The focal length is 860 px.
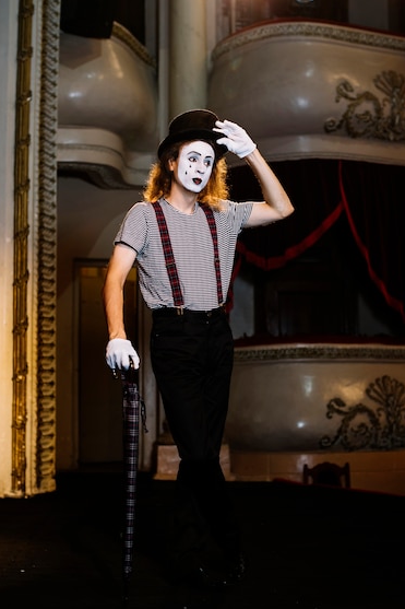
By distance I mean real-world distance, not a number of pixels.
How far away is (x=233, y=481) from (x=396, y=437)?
216 centimetres

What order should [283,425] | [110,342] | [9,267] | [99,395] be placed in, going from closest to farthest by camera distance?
[110,342] < [9,267] < [283,425] < [99,395]

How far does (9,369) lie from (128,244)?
98.7 inches

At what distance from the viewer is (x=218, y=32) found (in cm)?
897

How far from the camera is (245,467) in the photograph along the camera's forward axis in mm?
7625

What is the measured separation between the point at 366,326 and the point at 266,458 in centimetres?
237

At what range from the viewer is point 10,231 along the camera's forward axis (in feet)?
16.9

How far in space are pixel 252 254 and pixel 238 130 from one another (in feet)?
15.9

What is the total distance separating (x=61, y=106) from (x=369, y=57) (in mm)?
2935

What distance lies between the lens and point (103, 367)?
955 centimetres

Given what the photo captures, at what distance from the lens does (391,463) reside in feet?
25.1

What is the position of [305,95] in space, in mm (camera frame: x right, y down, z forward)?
(942, -1915, 7855)

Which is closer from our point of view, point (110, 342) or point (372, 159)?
point (110, 342)

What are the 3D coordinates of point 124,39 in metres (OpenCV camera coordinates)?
(-0.73, -2.48, 8.05)

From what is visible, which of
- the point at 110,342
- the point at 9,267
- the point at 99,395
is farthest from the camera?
the point at 99,395

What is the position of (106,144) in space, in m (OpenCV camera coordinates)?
(-0.91, -1.50, 8.09)

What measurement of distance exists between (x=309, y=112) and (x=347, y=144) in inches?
20.0

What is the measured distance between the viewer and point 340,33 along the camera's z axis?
800 centimetres

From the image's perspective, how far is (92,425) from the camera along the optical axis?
372 inches

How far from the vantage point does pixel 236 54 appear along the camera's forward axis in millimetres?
8192

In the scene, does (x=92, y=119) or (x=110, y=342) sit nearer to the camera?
(x=110, y=342)

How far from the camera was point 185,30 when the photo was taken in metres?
8.37
